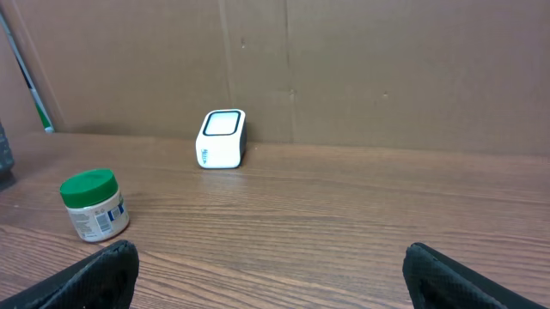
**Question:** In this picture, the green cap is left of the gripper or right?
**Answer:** Left

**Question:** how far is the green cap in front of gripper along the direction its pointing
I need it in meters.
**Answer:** 0.242 metres

